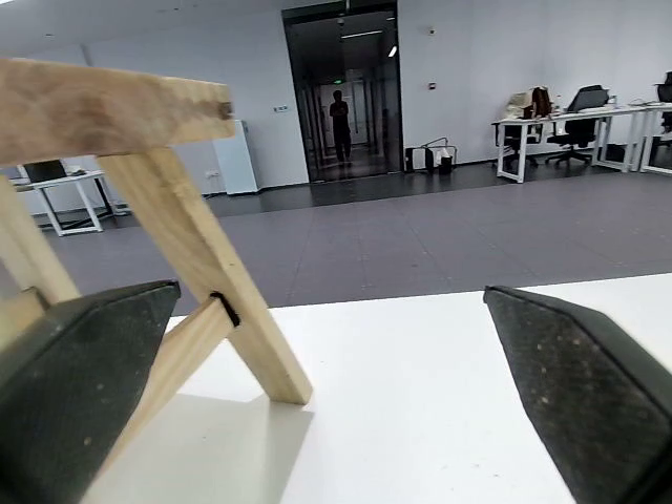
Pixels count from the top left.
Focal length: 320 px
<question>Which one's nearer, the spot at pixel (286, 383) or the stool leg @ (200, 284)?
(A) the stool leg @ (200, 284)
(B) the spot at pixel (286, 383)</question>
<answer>A</answer>
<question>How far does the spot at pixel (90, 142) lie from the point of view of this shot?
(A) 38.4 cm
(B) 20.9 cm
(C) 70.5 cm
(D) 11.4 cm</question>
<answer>D</answer>
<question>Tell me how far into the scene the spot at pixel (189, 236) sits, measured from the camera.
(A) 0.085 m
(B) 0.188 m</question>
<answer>B</answer>
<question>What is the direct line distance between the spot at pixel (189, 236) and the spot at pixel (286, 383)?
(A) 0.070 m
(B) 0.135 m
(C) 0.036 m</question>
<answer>B</answer>
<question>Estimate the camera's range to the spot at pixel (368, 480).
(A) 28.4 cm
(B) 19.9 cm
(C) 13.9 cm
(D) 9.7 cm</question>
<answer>B</answer>
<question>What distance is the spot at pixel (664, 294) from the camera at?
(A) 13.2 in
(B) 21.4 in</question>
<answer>A</answer>
